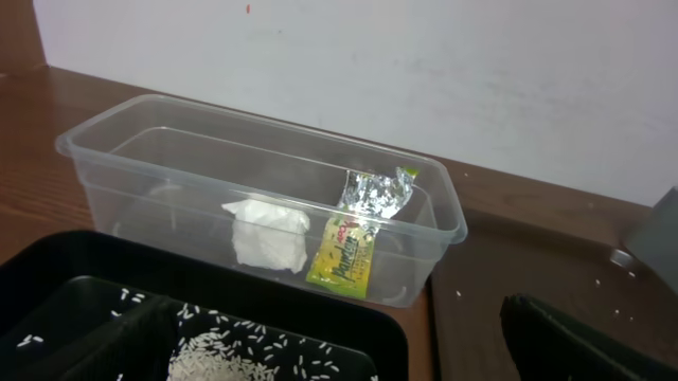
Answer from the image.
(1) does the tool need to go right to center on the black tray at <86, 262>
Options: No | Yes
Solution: No
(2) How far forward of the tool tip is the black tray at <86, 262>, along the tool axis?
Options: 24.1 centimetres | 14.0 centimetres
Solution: 14.0 centimetres
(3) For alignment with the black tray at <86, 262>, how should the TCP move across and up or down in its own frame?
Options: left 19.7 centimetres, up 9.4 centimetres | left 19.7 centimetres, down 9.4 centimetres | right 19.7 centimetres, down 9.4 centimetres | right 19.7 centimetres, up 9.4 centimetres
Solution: left 19.7 centimetres, down 9.4 centimetres
